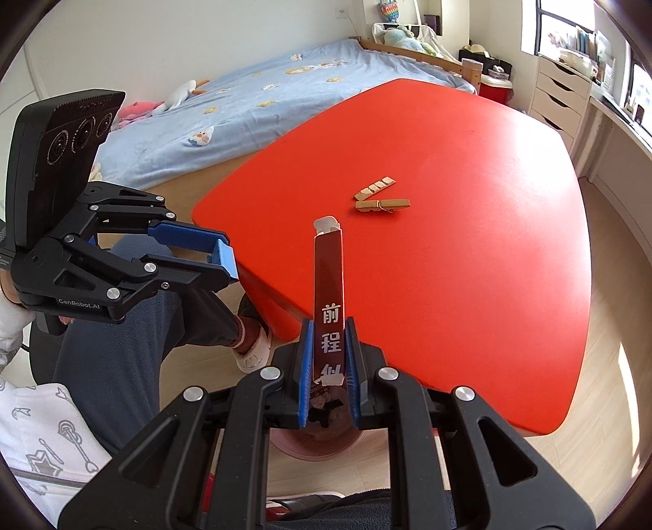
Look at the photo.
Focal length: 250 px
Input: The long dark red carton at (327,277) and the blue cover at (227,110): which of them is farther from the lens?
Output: blue cover
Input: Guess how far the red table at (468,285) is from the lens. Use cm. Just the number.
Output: 20.5
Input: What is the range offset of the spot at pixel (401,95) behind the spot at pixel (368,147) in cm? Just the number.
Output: 14.0
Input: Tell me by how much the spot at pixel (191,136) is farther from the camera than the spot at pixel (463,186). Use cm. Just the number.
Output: 32.8
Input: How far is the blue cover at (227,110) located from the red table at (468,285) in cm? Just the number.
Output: 97.3
